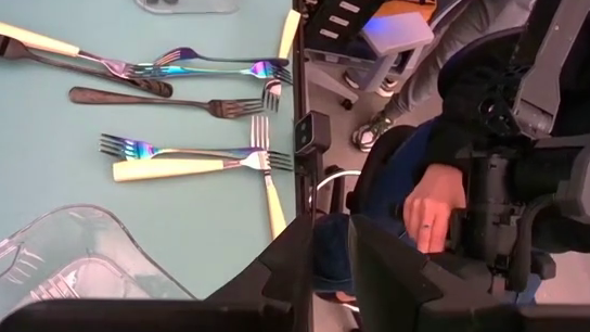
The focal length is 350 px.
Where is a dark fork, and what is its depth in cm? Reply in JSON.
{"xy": [223, 109], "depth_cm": 42.7}
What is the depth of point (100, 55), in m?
0.388
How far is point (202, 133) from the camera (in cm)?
40.5
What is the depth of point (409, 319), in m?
0.061
